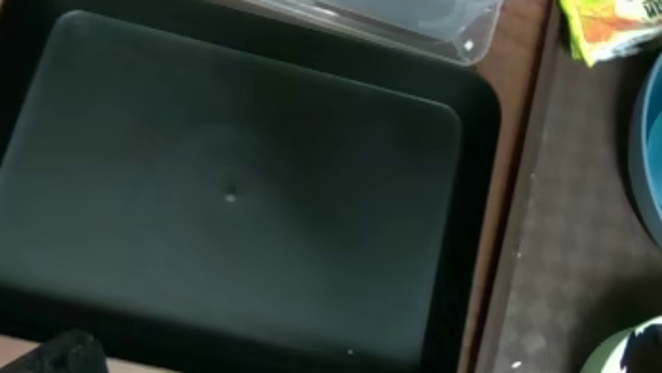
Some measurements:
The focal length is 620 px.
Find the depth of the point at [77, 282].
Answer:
Roughly 0.336 m
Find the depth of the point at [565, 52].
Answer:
Roughly 0.384 m
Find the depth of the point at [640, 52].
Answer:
Roughly 0.389 m
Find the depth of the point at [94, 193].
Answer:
Roughly 0.343 m
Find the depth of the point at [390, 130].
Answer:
Roughly 0.364 m
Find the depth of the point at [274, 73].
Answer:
Roughly 0.363 m
